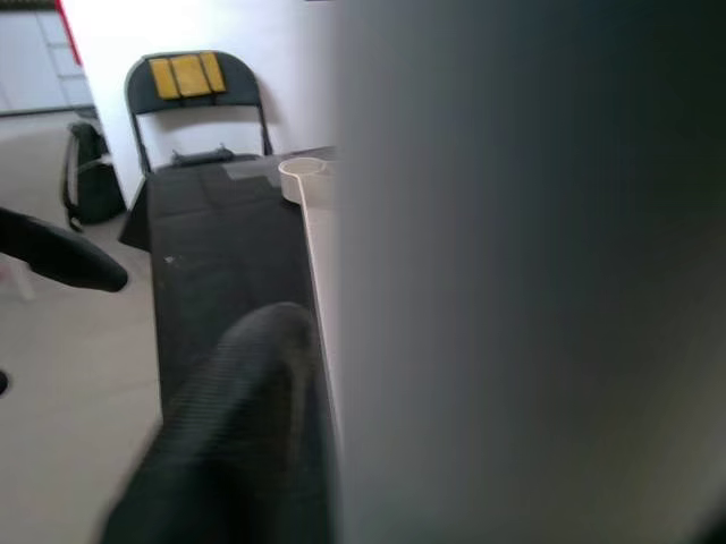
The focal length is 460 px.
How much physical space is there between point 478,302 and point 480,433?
0.044 ft

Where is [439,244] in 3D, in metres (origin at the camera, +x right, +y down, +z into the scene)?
(0.015, -0.005, 0.093)

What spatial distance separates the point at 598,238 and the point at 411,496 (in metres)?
0.034

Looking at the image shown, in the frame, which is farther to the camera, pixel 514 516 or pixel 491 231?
pixel 491 231

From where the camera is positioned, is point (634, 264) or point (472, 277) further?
point (472, 277)

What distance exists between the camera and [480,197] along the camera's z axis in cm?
8.1

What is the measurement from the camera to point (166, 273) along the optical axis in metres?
0.457

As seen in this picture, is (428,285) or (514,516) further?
(428,285)

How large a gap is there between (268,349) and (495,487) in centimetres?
5.1

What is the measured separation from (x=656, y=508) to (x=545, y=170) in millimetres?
46

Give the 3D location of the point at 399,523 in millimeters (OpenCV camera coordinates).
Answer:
(4, 29, 52)

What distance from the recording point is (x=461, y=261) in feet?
0.286

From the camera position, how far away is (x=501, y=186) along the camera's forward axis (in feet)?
0.201

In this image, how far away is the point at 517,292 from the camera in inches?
1.83

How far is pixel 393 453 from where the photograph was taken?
0.174 feet

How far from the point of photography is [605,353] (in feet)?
0.140

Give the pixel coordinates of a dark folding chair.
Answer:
(192, 85)

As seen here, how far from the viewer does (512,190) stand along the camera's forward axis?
2.71 inches
